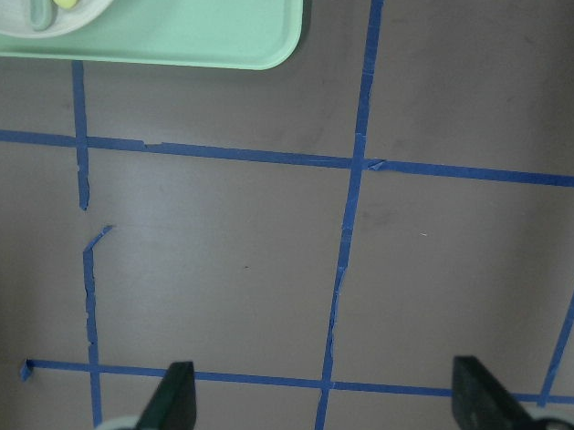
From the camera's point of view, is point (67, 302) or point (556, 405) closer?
point (67, 302)

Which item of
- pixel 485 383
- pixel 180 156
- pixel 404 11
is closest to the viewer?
pixel 485 383

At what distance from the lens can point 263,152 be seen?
1.229ft

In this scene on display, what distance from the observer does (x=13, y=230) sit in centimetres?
39.6

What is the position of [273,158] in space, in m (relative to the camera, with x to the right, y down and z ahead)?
(-0.012, -0.051, 0.376)

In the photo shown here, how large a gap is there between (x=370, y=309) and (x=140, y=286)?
0.23 m

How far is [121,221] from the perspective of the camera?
15.52 inches

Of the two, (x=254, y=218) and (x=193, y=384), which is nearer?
(x=193, y=384)

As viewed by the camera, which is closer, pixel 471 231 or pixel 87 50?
pixel 87 50

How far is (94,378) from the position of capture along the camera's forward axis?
0.45m

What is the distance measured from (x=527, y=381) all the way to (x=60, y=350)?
1.617 feet

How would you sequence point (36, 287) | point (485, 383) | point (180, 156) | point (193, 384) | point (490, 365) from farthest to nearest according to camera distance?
1. point (490, 365)
2. point (36, 287)
3. point (180, 156)
4. point (193, 384)
5. point (485, 383)

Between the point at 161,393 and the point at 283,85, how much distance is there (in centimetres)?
28.7

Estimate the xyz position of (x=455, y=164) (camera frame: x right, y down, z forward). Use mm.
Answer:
(151, -45, 379)

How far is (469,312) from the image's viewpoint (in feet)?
1.39

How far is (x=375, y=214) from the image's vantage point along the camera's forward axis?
1.289 feet

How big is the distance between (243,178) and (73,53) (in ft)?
0.56

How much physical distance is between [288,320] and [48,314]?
0.24 m

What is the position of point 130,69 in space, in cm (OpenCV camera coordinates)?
(-13.0, -12.1, 35.3)

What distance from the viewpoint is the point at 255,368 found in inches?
17.46

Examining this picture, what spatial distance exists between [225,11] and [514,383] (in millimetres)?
464

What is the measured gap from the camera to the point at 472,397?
129 millimetres

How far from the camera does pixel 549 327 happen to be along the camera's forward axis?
430mm
